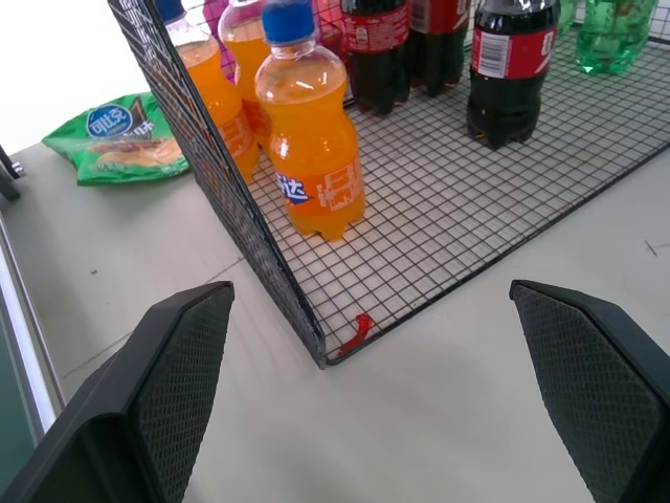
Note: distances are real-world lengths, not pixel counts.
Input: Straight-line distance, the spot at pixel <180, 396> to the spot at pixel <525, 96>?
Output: About 339 mm
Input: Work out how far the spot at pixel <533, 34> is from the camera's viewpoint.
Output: About 287 mm
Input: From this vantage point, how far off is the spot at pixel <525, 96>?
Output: About 321 mm
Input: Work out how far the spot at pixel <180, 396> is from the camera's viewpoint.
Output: About 72 mm
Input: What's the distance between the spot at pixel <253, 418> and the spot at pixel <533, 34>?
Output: About 315 mm
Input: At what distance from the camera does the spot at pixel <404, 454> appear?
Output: About 205 mm
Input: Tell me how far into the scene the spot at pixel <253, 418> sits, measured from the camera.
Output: About 233 mm
